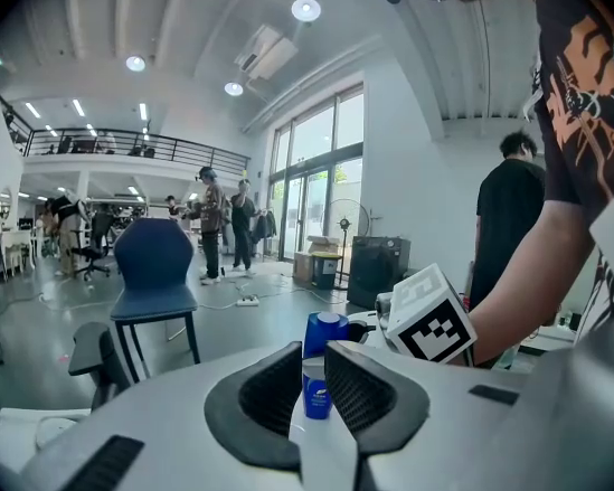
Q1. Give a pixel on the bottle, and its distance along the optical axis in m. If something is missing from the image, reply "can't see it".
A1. 319,368, 0.16 m

